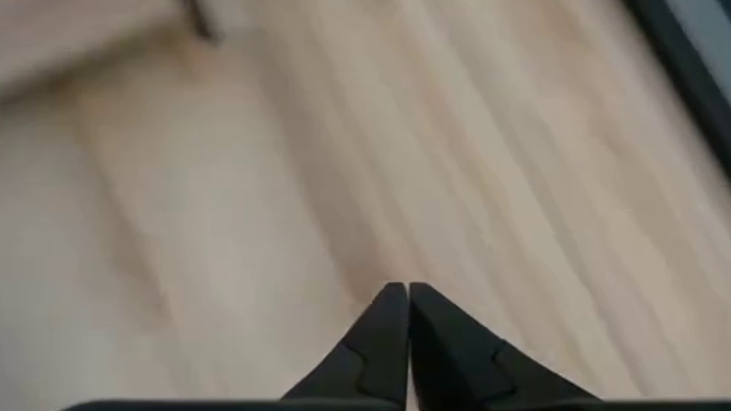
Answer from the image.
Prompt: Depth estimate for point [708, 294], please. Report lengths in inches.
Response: Roughly 12.6 inches

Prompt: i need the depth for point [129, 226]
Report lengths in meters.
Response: Roughly 0.305 meters

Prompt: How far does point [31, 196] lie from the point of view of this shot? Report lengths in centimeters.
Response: Roughly 30.5 centimeters

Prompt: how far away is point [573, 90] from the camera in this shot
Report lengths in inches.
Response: Roughly 13.4 inches

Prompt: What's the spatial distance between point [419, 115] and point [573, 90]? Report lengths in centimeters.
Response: Roughly 11.6 centimeters

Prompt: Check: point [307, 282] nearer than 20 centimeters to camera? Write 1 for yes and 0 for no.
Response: 0

